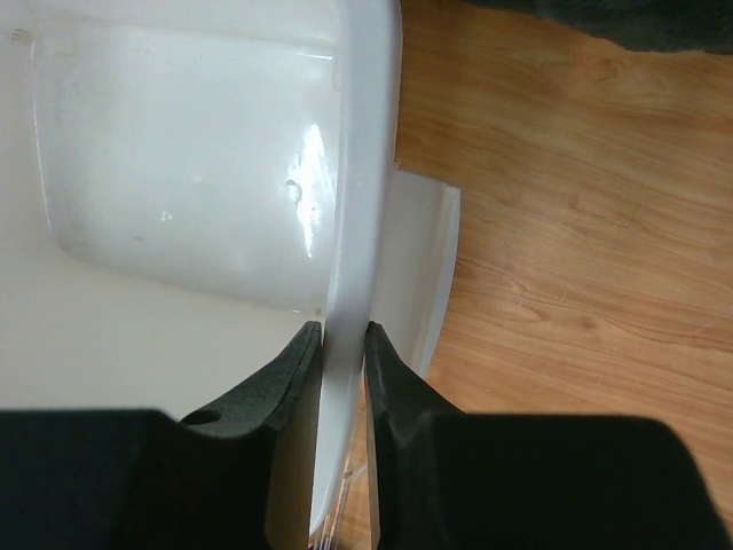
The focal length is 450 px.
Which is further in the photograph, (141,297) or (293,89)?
(141,297)

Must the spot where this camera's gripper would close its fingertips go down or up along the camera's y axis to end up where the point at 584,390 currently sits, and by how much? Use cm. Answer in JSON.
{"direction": "down", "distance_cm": 6.4}

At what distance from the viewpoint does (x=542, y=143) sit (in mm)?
272

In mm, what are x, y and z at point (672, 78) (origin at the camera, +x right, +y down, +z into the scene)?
(173, -108, 246)

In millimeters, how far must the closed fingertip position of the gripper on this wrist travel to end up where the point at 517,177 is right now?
186

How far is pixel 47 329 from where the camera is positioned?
30.7cm

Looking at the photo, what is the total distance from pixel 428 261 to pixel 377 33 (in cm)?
20.7

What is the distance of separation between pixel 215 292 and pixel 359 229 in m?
0.249

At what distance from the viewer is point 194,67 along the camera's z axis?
295 mm

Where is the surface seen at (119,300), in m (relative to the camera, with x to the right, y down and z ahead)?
(-0.186, 0.022, 0.337)

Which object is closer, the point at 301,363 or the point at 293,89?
the point at 301,363

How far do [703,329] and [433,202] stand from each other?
19.1cm

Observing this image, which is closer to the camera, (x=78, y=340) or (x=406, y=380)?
(x=406, y=380)

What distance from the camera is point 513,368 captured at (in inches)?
12.62

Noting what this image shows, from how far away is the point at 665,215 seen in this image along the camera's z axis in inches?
10.54

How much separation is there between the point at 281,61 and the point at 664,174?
245 mm

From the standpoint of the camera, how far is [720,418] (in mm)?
298

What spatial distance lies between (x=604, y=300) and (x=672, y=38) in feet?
0.595

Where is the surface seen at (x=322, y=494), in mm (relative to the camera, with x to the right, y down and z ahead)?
(-15, 82, 164)

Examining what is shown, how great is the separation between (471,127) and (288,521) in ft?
0.840

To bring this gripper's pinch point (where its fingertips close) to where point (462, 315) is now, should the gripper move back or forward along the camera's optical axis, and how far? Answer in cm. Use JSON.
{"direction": "forward", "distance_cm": 16.8}

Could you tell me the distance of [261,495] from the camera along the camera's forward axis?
5.7cm

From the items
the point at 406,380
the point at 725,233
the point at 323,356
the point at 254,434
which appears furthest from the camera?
the point at 725,233

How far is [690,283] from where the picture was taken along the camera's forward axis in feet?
0.907

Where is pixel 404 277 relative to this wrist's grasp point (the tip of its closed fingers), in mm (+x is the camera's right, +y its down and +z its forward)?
(35, -16, 158)

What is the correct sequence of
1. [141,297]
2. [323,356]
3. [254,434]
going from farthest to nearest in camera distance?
[141,297] > [323,356] > [254,434]

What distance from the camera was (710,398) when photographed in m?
0.295
